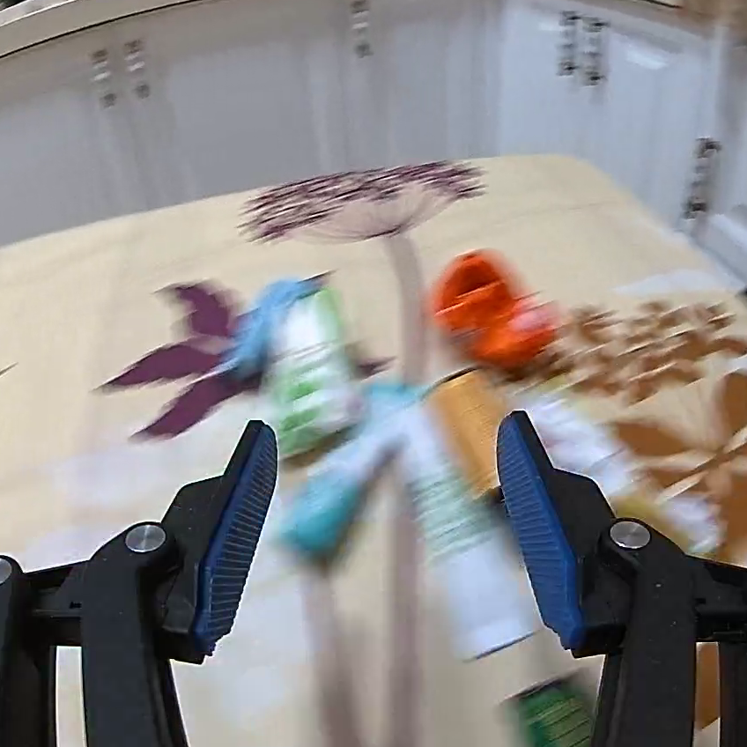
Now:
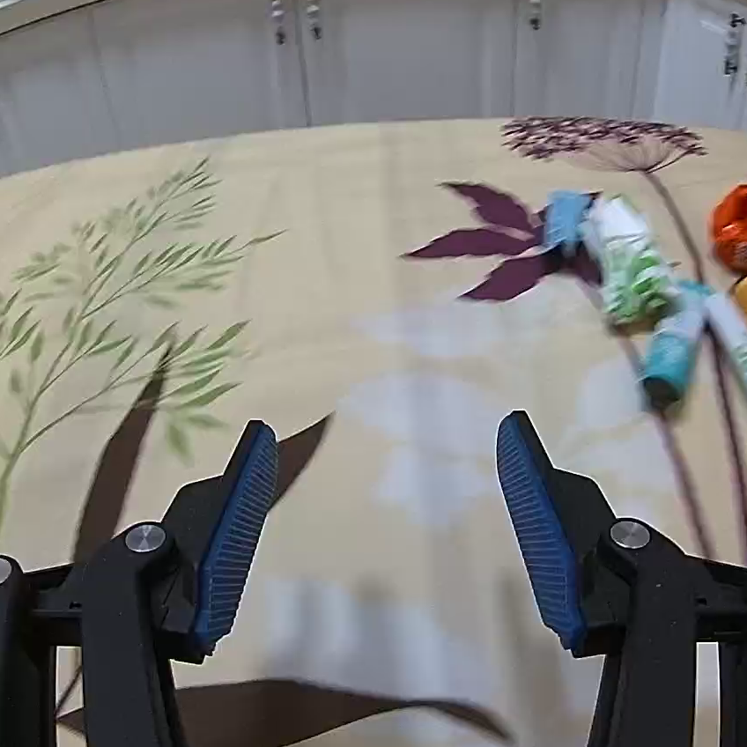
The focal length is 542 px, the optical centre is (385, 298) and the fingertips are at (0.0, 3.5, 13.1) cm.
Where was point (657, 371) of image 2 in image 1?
[295, 525]
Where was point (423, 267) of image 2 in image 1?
[112, 400]
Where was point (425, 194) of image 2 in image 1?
[141, 305]
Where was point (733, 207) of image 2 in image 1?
[451, 285]
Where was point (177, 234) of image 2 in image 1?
out of view
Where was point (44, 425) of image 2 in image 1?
out of view
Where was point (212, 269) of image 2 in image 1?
out of view
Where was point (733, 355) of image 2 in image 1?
[415, 488]
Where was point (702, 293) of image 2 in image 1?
[404, 401]
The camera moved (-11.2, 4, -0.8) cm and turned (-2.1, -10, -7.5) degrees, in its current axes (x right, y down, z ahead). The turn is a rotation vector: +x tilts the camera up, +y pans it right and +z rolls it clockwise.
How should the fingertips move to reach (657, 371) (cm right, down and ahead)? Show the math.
In image 1: (295, 525)
Lens distortion: too large to triangulate
Depth by eye ≈ 18.1 cm
Right of the camera ≈ 10.0 cm
Down from the camera ≈ 2.7 cm
From the fingertips = (right, down, depth) - fingertips = (10.0, 2.7, 18.1) - (0.0, 3.5, 13.1) = (10.0, -0.8, 5.0) cm
Between the fingers? no
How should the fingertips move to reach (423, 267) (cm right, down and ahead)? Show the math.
In image 1: (112, 400)
Lens distortion: too large to triangulate
Depth by eye ≈ 26.4 cm
Right of the camera = (x - centre x) · depth / focal length = (423 - 385) · 26.4 / 542 = 1.9 cm
Down from the camera = (y - centre y) · depth / focal length = (267 - 298) · 26.4 / 542 = -1.5 cm
From the fingertips = (right, down, depth) - fingertips = (1.9, -1.5, 26.4) - (0.0, 3.5, 13.1) = (1.9, -5.0, 13.3) cm
Between the fingers? no
